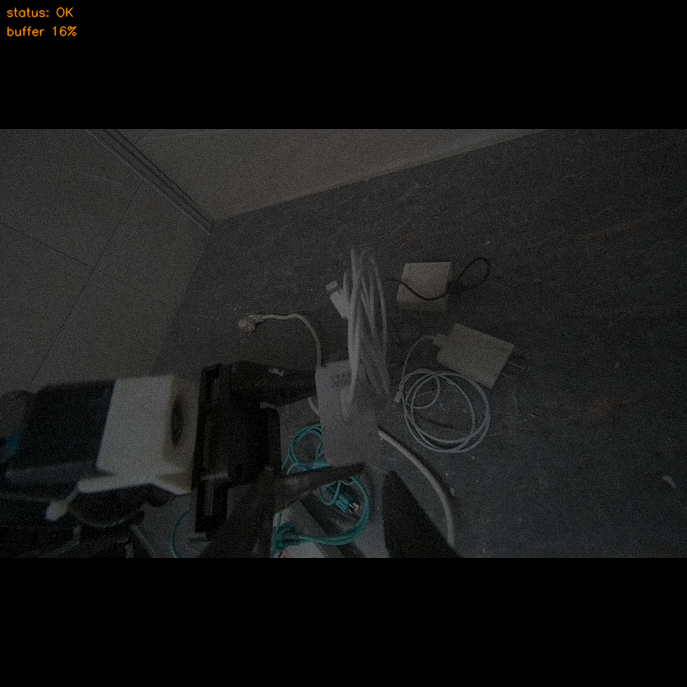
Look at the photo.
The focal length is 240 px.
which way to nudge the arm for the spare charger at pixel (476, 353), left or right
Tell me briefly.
Right, that's it.
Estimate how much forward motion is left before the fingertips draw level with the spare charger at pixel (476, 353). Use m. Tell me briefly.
0.156 m more.
